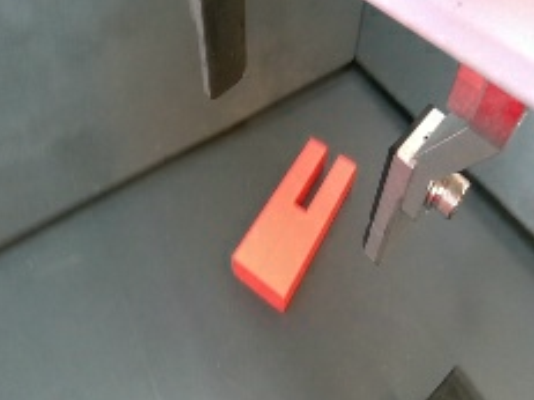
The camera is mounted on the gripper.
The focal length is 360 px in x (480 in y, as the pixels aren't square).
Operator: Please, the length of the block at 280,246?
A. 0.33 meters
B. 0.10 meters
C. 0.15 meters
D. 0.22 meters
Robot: B
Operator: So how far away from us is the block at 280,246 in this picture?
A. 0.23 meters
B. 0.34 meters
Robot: A
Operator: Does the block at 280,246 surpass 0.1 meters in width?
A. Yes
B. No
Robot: B
